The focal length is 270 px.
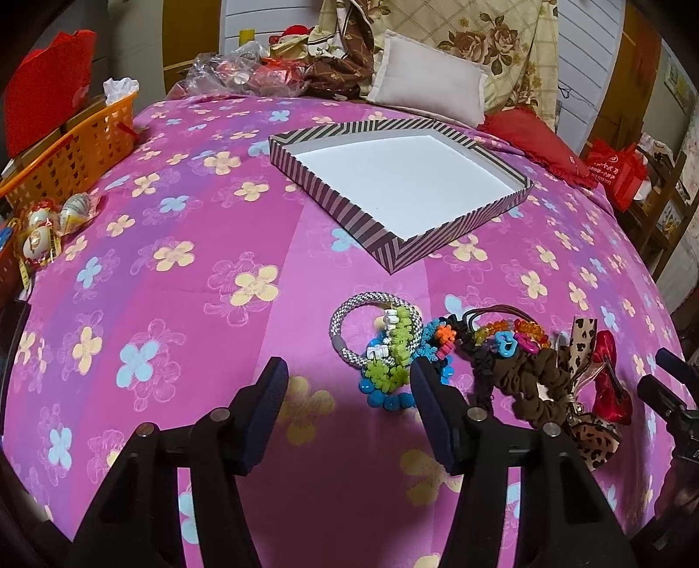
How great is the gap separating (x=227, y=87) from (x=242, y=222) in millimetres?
724

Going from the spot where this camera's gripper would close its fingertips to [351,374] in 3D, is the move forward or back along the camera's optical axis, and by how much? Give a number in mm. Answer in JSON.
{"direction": "forward", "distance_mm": 29}

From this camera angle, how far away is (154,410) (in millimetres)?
123

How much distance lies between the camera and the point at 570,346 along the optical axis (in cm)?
16.2

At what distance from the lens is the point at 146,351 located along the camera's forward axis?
0.473ft

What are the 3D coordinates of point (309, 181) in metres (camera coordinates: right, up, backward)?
(-0.038, 0.107, -0.241)

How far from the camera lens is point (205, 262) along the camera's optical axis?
0.197 m

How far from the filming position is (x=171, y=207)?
23.5 centimetres

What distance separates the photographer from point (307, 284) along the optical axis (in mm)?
197

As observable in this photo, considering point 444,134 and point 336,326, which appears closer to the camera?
point 336,326

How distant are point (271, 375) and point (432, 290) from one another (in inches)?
5.89

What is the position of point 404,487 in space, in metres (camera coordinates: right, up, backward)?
(0.031, -0.109, -0.119)

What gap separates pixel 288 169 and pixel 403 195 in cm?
13.2

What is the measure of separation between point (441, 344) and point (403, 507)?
10.0cm

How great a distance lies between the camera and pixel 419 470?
4.97 inches

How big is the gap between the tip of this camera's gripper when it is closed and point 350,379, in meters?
0.032

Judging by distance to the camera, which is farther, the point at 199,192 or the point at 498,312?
the point at 199,192

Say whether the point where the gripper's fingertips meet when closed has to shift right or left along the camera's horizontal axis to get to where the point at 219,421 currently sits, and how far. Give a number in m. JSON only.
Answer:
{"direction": "left", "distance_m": 0.040}

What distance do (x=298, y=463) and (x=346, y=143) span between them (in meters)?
0.385

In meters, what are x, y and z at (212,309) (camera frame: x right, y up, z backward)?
(-0.098, -0.012, -0.173)

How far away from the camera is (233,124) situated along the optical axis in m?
0.399

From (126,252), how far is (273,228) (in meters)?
0.155

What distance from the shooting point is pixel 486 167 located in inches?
14.97

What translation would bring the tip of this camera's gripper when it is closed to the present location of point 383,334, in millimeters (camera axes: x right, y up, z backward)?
(22, 8, -42)

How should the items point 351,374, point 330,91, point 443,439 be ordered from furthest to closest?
point 330,91 → point 351,374 → point 443,439

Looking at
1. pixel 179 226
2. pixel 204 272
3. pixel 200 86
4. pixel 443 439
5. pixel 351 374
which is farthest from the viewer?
pixel 200 86

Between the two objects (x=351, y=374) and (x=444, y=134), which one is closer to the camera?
(x=351, y=374)
